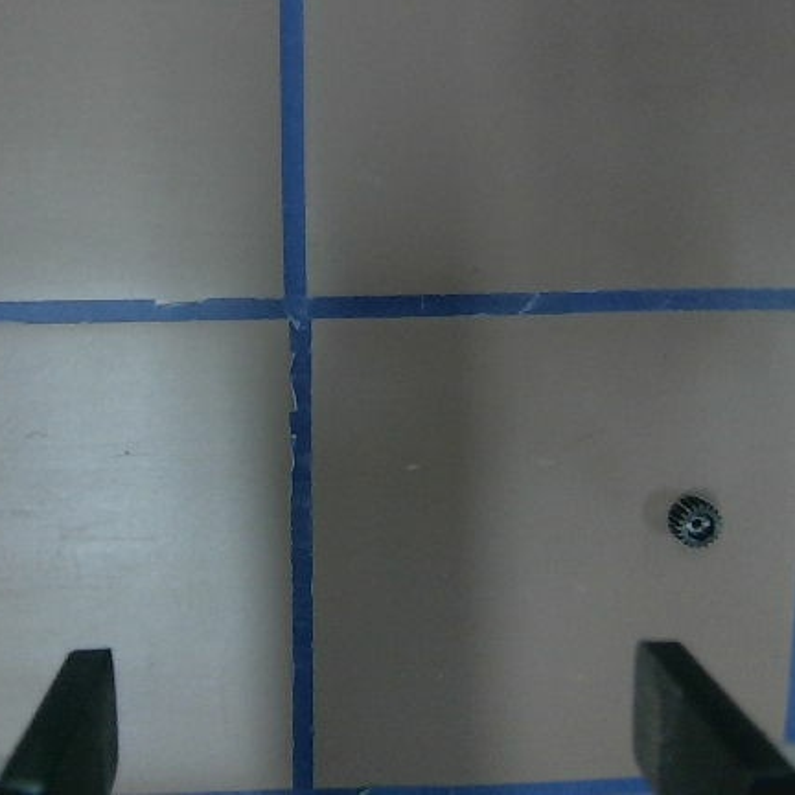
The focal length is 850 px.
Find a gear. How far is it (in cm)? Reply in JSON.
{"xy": [696, 523], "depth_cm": 39.9}
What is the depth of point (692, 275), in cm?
38.3
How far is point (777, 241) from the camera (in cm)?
38.2
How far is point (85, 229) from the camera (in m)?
0.372
